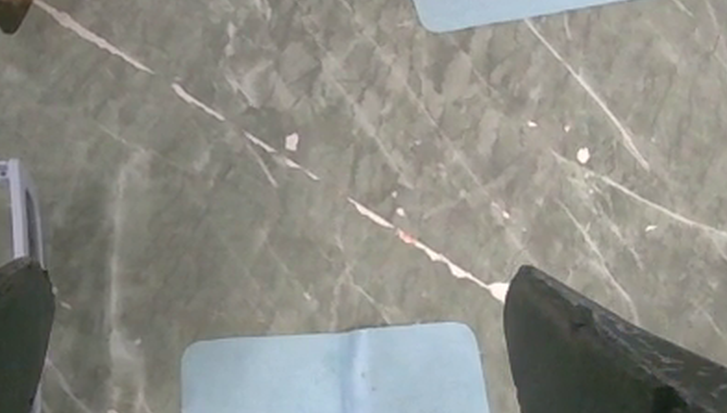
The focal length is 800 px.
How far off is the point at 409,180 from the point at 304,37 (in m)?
0.089

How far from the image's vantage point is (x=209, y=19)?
15.33 inches

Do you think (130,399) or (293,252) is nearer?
(130,399)

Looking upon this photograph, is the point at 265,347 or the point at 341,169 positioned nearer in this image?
the point at 265,347

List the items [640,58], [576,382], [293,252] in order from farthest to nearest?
[640,58], [293,252], [576,382]

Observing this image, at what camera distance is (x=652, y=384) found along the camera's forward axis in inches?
3.59

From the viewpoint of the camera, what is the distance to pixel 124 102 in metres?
0.370

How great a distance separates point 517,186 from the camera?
1.272 ft

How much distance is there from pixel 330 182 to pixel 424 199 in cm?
4.5

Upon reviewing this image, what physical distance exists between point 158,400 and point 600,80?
10.39 inches

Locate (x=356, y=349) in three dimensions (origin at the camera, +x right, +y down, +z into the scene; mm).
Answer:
(-4, 62, 351)

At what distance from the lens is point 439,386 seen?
1.160ft

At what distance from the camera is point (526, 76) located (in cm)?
40.6

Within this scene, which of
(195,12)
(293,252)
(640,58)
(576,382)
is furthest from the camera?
(640,58)

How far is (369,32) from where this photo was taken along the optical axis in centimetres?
40.0

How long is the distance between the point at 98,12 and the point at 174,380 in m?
0.182

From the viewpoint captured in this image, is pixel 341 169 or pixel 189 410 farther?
pixel 341 169

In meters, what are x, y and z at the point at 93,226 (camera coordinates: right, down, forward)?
(-0.121, 0.009, 0.351)

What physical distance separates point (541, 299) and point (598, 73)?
309mm

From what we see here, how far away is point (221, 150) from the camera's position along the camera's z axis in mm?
371

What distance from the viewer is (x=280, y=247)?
0.362 meters

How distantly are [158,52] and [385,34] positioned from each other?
113mm

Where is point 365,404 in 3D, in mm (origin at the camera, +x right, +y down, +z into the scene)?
(0, 85, 347)
